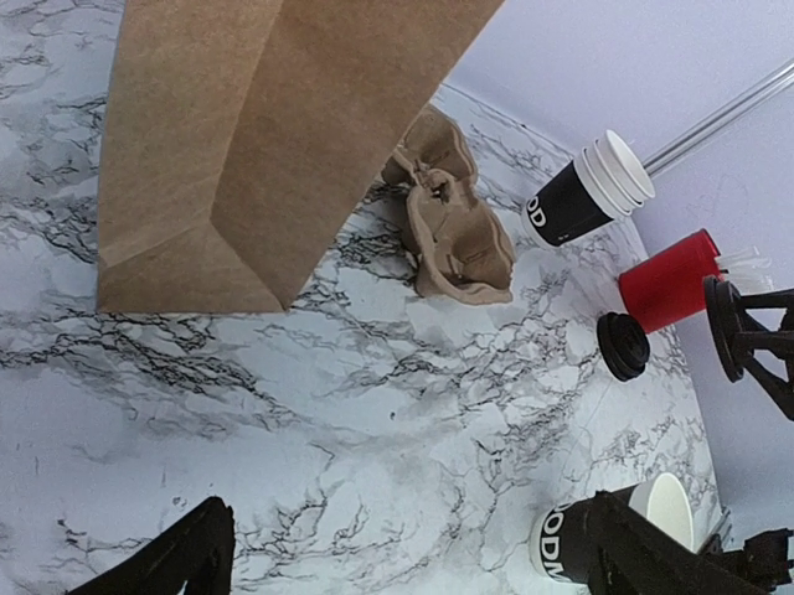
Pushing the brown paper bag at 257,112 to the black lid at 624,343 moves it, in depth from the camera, farther
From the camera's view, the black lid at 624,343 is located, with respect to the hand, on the right.
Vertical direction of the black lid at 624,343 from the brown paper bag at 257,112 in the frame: down
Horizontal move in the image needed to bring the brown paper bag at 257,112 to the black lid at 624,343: right.
